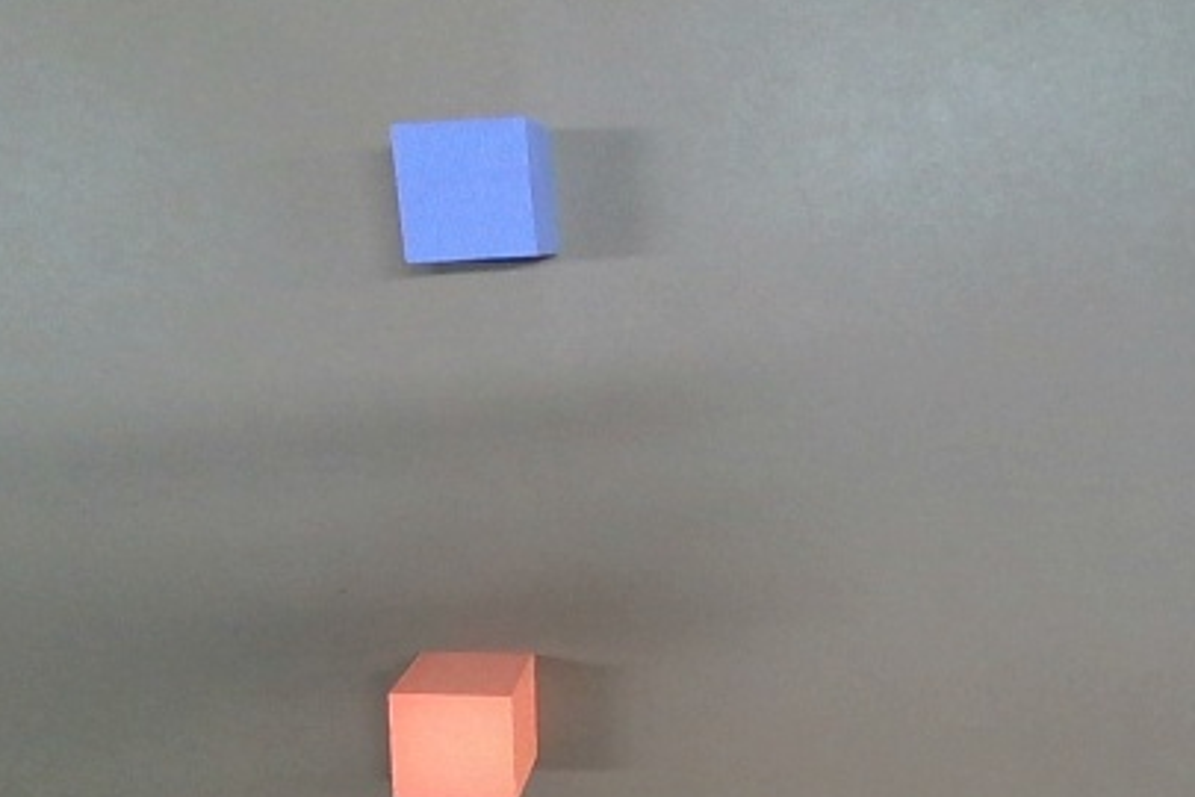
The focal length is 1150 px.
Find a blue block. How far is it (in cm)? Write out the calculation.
Location: (470, 175)
Endpoints: (469, 119), (478, 260)
Size in the image = sqrt((478 - 469)**2 + (260 - 119)**2) = 141 px
Physical size ~ 6.1 cm
Depth = focal length * physical size / size in the image = 1150 * 6.1 / 141 = 49.8 cm
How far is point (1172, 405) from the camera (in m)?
0.57
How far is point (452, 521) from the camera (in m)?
0.60
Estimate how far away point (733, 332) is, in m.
0.57
